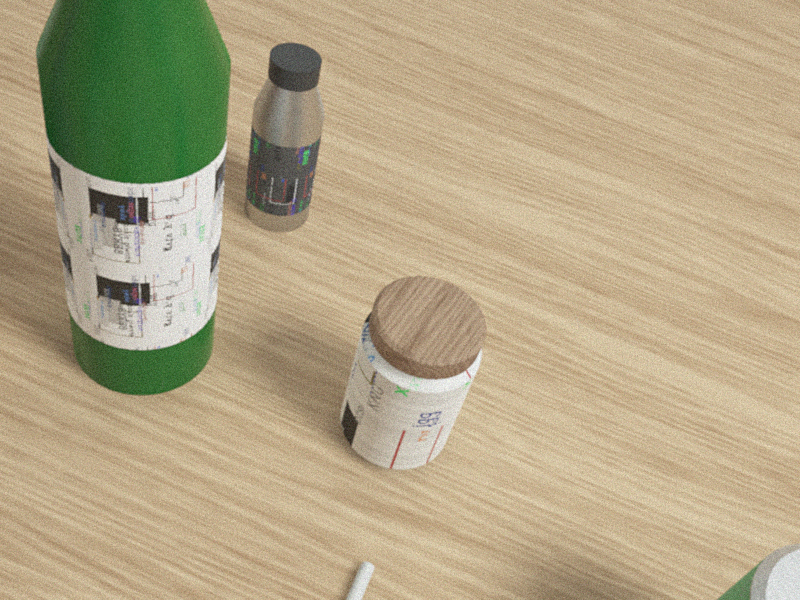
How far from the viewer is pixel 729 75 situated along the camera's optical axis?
32.63 inches

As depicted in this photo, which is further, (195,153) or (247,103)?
(247,103)

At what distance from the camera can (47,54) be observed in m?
0.325

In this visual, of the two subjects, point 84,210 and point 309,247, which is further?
point 309,247

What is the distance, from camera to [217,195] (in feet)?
1.278

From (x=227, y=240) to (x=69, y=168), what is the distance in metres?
0.198

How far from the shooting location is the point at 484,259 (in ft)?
1.915

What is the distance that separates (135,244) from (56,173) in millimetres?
44

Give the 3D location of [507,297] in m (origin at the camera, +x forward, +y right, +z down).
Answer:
(0.563, 0.071, -0.002)

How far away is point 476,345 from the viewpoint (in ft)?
1.313

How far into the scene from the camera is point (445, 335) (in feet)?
1.314

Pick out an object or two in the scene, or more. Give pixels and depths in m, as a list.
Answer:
- bottle [285, 140]: 0.505 m

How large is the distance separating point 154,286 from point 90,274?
2.9cm

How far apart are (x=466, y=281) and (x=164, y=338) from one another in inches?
8.48

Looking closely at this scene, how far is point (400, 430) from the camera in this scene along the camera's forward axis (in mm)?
425

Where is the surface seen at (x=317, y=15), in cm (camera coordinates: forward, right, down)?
(75.1, -7.3, -25.1)

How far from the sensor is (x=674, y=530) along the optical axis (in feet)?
1.537
